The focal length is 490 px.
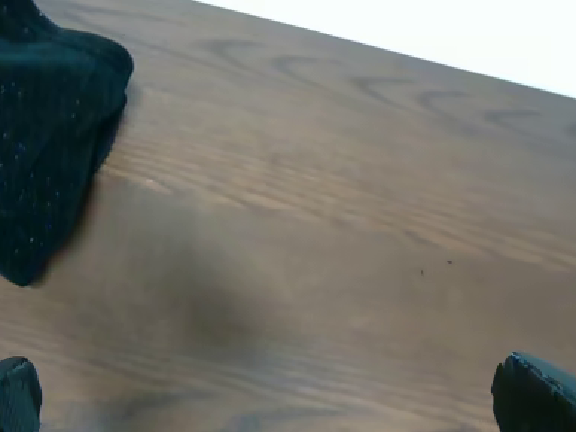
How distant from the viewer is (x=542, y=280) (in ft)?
1.722

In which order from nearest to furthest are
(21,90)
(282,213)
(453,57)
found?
1. (21,90)
2. (282,213)
3. (453,57)

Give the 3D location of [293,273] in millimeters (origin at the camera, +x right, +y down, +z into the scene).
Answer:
(5, 53, 448)

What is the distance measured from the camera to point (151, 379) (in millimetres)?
359

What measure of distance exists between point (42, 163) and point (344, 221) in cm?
28.8

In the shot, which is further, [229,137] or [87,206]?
[229,137]

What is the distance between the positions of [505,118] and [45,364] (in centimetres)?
64.5

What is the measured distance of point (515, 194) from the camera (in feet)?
1.962

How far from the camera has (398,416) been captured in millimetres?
394

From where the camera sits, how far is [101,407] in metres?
0.339

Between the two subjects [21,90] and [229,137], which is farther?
[229,137]

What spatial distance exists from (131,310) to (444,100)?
1.674ft

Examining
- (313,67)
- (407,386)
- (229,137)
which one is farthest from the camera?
(313,67)

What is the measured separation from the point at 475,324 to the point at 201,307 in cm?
26.0

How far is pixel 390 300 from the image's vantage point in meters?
0.459

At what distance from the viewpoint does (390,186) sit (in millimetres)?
550

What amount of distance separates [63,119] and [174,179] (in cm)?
13.4

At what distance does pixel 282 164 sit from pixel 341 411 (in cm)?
25.9

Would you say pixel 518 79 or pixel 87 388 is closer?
pixel 87 388

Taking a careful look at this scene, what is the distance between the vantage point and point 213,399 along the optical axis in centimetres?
36.3

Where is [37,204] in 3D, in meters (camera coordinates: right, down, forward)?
(-0.179, -0.008, 0.337)

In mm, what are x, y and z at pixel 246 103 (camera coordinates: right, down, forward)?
(-50, -133, 570)

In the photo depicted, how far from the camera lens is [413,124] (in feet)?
2.064
